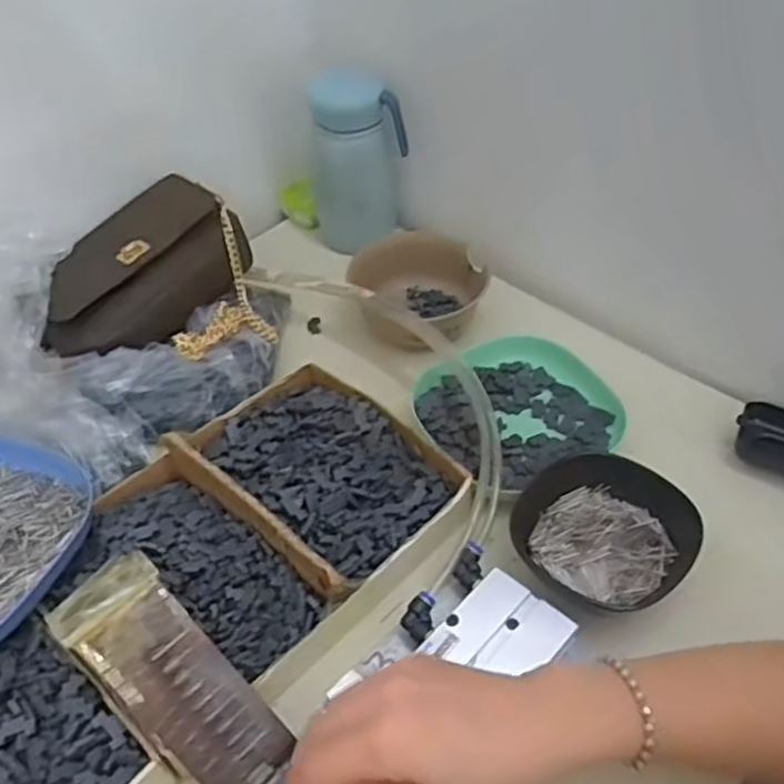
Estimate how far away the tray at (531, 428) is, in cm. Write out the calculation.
Edges: (443, 449), (596, 374)
Actual span ≈ 13.0 cm
Apparent span = √((596 − 443)² + (449 − 374)²) = 170 px
Focal length ≈ 750 px
Depth = focal length × actual span / apparent span = 750 × 13.0 / 170 = 57.4 cm
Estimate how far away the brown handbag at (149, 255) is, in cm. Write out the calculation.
Edges: (41, 342), (220, 207)
Actual span ≈ 17.6 cm
Apparent span = √((220 − 41)² + (342 − 207)²) = 224 px
Depth = focal length × actual span / apparent span = 750 × 17.6 / 224 = 58.9 cm
